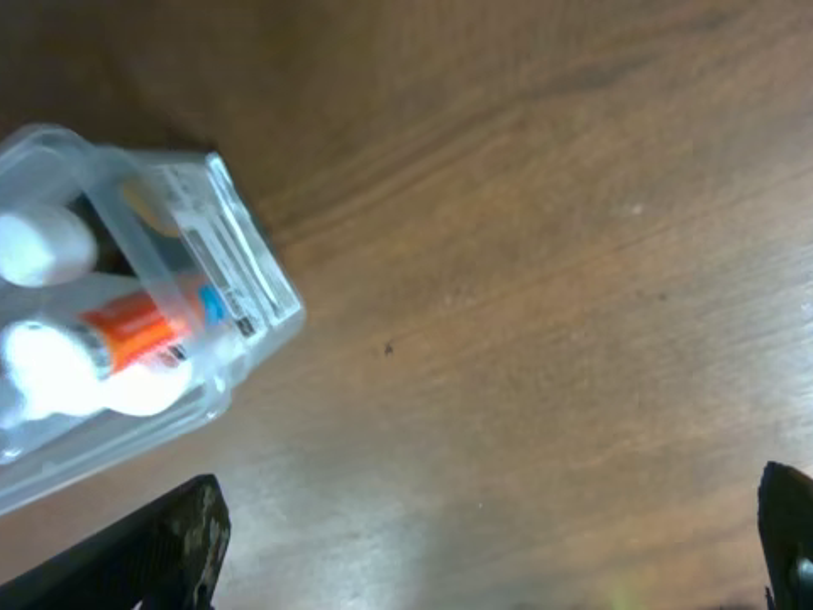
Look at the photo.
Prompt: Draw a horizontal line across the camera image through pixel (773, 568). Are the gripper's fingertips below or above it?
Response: above

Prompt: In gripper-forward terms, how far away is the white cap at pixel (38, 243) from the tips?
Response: about 12.4 cm

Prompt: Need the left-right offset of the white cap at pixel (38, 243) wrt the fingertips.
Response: 16.5 cm left

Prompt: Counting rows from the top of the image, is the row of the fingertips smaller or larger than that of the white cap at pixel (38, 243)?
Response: larger

